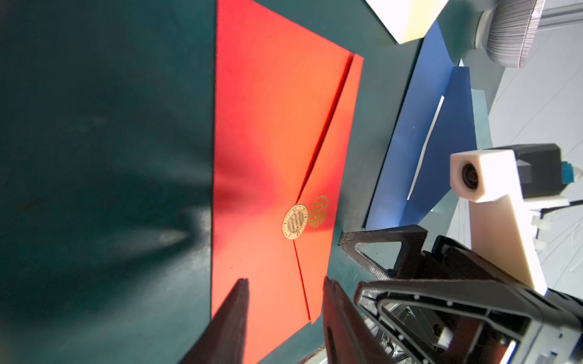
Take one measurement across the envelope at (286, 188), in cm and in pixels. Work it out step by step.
Actual size ≈ 22.2 cm
Opposite edges: (283, 341), (290, 21)
Size in pixels = √((290 - 283)² + (341 - 21)²) = 320 px
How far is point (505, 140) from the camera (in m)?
0.570
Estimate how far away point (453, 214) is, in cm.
58.2
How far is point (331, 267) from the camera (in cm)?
20.1
